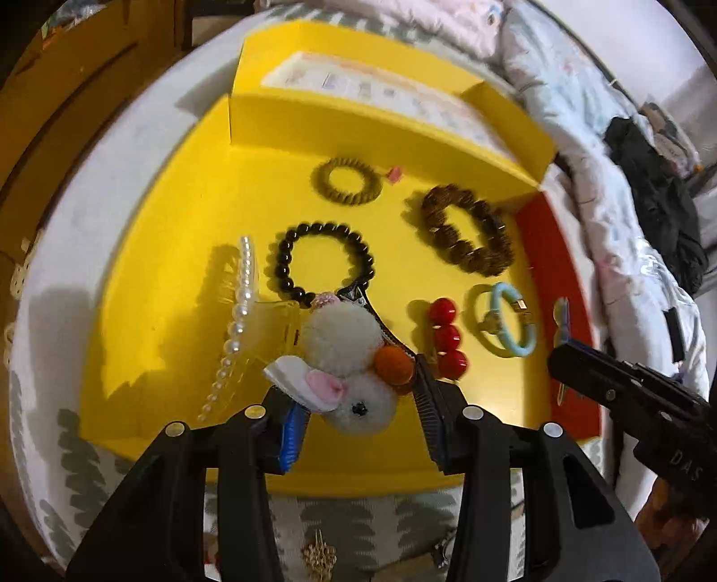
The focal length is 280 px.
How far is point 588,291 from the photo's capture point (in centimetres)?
29.4

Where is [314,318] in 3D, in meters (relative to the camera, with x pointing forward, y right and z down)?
(0.106, -0.018, 0.010)

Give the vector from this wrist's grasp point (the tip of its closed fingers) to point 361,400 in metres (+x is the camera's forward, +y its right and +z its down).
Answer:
(-0.037, 0.001, 0.004)

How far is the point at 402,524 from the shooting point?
0.469ft

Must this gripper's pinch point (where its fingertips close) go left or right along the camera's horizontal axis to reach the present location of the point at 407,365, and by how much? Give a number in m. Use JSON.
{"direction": "right", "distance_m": 0.018}

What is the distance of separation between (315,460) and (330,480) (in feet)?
0.076

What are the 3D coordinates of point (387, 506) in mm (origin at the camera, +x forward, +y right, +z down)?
(146, 19, 146)

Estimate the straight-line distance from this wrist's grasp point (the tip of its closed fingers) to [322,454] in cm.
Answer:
6.2

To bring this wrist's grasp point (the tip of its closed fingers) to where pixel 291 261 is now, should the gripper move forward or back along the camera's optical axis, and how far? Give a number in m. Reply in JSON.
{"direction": "forward", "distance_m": 0.049}

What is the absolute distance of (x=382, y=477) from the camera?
129 millimetres

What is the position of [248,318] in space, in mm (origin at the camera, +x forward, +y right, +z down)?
(125, -53, 13)

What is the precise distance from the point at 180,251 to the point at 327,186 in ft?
0.402

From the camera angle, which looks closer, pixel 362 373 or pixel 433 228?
pixel 362 373

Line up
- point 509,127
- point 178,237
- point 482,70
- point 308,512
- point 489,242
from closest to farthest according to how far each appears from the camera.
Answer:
point 308,512, point 178,237, point 489,242, point 509,127, point 482,70

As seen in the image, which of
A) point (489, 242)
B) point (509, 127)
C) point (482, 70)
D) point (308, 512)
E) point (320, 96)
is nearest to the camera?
point (308, 512)

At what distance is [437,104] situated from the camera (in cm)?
27.3

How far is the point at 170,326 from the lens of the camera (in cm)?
14.2

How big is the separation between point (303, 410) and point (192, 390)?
91 millimetres

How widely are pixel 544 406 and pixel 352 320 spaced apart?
20.6cm

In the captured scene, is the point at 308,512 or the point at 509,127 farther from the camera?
the point at 509,127

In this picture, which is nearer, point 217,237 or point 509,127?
point 217,237

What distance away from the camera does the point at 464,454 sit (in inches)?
2.49

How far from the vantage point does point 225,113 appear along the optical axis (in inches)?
6.88

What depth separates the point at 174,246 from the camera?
156 mm

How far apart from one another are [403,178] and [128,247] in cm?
22.9

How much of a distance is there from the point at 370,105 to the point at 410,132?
44 millimetres

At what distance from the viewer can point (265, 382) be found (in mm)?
146
